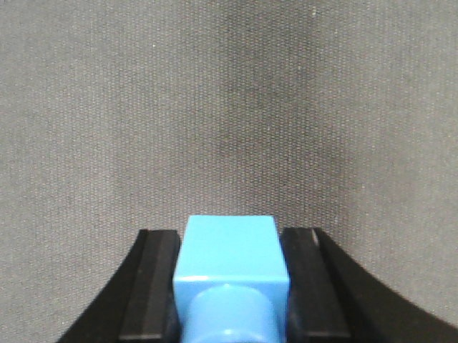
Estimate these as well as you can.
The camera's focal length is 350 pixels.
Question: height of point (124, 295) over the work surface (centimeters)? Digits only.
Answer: 12.5

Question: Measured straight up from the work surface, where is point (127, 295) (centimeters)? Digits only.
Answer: 12.5

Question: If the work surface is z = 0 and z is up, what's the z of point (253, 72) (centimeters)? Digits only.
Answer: 0.0

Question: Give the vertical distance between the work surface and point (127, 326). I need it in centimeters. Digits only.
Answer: 13.3

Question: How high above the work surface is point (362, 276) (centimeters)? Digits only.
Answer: 11.9

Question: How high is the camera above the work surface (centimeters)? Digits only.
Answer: 20.0

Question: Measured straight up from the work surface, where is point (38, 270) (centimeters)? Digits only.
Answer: 0.0

